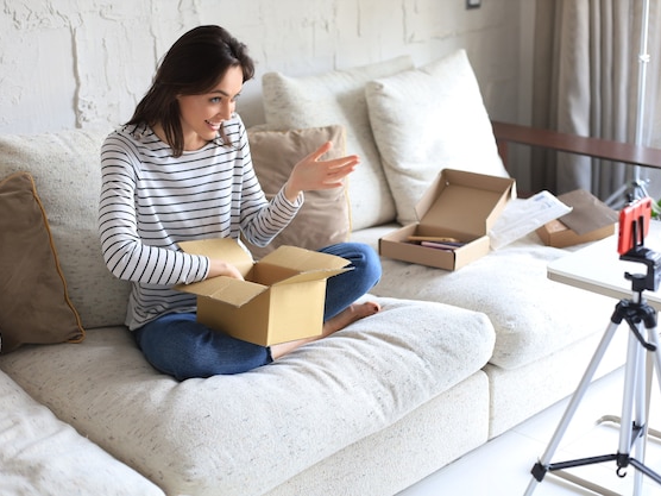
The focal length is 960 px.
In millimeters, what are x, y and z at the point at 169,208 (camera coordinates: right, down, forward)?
(-366, -89, 2180)

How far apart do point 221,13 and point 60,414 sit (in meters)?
1.43

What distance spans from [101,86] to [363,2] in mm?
1044

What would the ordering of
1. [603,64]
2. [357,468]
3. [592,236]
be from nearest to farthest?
1. [357,468]
2. [592,236]
3. [603,64]

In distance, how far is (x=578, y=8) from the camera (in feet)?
11.7

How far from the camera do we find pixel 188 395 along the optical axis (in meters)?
1.88

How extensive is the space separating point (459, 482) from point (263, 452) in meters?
0.65

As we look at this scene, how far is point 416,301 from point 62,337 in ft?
2.82

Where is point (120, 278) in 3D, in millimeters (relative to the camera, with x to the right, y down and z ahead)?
(-492, 73, 2252)

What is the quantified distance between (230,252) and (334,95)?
3.27 feet

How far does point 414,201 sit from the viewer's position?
9.70 feet

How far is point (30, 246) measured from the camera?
219 cm

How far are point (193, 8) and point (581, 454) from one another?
166 centimetres

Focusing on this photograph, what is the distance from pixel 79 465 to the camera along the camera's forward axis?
169cm

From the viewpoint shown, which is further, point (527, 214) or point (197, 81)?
point (527, 214)

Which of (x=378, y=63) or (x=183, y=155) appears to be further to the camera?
(x=378, y=63)

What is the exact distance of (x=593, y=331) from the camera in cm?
249

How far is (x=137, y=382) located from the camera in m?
1.97

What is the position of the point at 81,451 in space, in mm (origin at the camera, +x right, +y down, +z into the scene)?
(-456, 373, 1761)

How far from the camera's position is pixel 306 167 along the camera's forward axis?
7.23ft

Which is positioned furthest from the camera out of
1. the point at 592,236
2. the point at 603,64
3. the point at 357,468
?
the point at 603,64

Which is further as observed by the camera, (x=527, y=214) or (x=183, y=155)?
(x=527, y=214)

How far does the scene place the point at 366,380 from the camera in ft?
6.59
